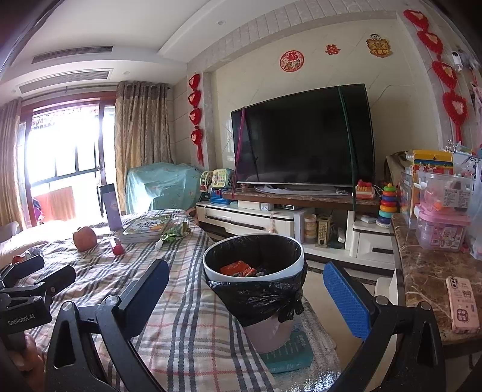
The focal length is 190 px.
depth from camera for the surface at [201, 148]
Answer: Depth: 216.1 centimeters.
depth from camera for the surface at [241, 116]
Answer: Depth: 152.6 centimeters.
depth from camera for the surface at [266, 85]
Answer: Depth: 150.7 centimeters.
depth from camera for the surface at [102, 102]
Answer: Depth: 183.7 centimeters.
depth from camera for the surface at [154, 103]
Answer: Depth: 236.1 centimeters.
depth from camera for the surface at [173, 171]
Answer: Depth: 209.6 centimeters.
